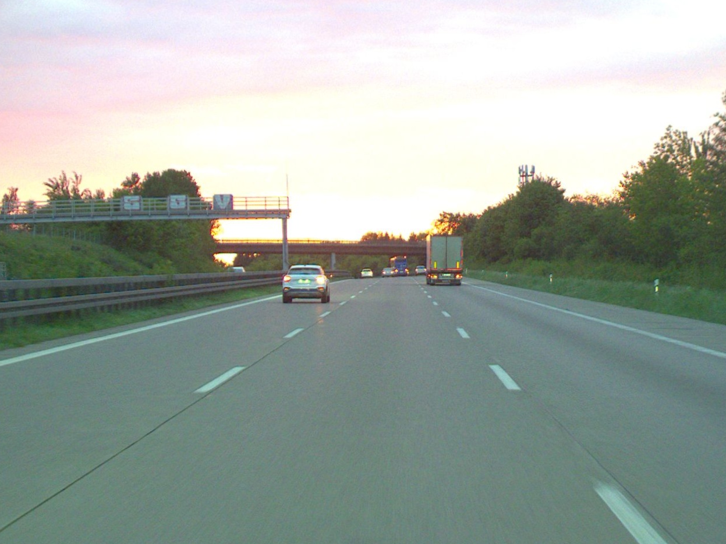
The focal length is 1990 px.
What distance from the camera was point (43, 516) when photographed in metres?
12.0

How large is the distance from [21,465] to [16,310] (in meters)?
22.9

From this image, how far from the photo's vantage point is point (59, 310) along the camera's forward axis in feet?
145

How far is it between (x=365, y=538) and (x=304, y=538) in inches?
13.9

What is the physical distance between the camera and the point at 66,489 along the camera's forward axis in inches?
536

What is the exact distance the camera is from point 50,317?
44.4 m

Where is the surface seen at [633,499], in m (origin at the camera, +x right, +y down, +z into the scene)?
(1.76, 1.47, 12.89)

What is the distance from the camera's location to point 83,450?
16.2m

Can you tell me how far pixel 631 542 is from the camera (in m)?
10.9

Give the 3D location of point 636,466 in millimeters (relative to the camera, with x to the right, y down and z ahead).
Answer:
(2078, 1474, 15092)

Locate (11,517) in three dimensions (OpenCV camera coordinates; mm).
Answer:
(-2097, 1457, 11981)

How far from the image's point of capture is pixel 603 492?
13.3m

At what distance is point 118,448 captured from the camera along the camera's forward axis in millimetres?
16482

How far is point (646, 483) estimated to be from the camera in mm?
13955
